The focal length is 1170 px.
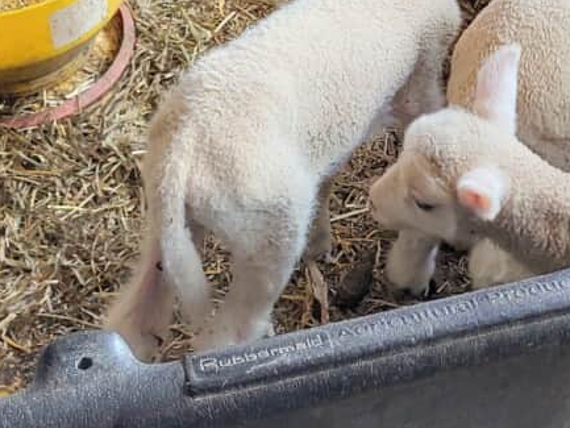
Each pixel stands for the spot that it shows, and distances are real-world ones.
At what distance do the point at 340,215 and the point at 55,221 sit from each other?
615 millimetres

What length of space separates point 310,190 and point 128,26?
1109 mm

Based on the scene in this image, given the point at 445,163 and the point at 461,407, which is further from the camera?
the point at 445,163

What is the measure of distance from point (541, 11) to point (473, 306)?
1041 millimetres

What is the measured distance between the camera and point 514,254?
1.95 m

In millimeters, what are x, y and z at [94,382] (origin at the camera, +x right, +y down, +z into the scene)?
(-196, 174, 1243)

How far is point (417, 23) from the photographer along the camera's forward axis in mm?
2242

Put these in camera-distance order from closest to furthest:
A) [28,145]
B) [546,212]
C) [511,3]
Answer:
[546,212] < [511,3] < [28,145]

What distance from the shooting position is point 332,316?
7.98ft

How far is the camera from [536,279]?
1287 mm

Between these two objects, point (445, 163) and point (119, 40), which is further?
point (119, 40)

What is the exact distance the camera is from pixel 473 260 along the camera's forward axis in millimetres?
2313

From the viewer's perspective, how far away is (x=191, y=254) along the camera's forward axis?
1912mm

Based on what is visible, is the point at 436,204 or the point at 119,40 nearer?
the point at 436,204

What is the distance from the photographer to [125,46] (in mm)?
2908

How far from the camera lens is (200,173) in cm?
186

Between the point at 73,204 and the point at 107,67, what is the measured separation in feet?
1.43

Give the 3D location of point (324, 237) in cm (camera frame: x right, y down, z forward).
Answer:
(8, 5, 248)

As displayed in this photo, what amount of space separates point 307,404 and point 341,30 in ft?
3.29

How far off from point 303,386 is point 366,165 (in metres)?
1.46

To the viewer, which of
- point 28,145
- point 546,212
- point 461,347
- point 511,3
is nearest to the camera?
point 461,347

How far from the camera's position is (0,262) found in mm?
2531

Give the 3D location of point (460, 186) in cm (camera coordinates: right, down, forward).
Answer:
(26, -4, 171)
